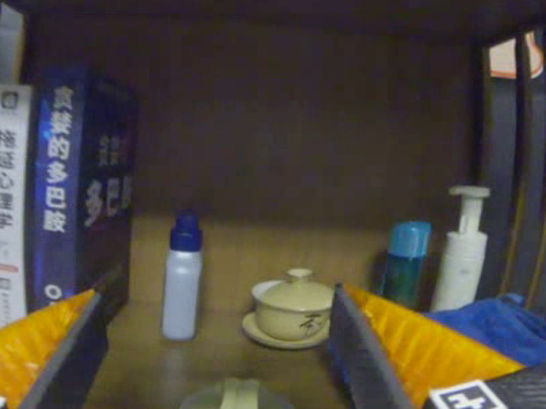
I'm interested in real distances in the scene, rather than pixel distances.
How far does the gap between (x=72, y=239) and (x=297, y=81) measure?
300 mm

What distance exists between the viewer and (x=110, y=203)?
38.0cm

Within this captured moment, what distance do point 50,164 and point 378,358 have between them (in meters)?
0.276

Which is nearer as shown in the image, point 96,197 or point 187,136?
point 96,197

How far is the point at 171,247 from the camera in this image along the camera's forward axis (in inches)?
15.28

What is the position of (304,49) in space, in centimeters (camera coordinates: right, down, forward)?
(3.7, -19.3, 45.8)

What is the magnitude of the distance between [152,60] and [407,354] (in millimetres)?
436

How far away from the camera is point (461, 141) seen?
0.488 metres

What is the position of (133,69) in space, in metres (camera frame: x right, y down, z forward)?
(-0.152, -0.166, 0.444)

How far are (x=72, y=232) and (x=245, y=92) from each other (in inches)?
10.11

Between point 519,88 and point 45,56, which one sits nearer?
point 519,88

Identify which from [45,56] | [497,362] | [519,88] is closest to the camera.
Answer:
[497,362]

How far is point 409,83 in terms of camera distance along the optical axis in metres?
0.474

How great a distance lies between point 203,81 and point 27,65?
207 mm

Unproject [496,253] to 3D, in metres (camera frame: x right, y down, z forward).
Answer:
(0.243, 0.071, 0.440)

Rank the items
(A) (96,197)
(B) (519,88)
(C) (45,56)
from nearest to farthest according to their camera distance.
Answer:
(A) (96,197) < (B) (519,88) < (C) (45,56)

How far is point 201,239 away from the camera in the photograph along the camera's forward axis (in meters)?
0.395

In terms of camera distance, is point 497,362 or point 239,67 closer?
point 497,362

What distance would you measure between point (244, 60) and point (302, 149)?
0.422ft

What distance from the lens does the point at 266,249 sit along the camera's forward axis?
0.490 metres

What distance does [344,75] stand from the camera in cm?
46.7

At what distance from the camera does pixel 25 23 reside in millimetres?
399

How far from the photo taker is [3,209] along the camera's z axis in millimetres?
298
